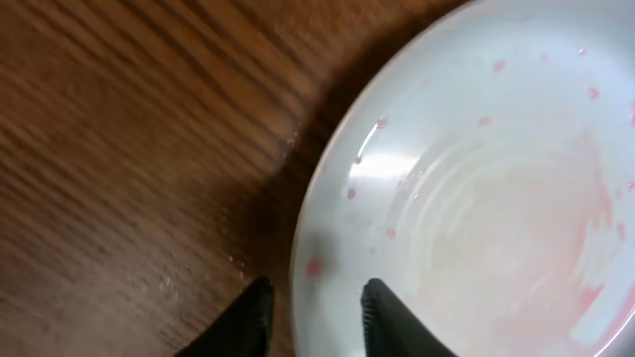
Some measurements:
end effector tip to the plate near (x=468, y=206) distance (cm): 6.7
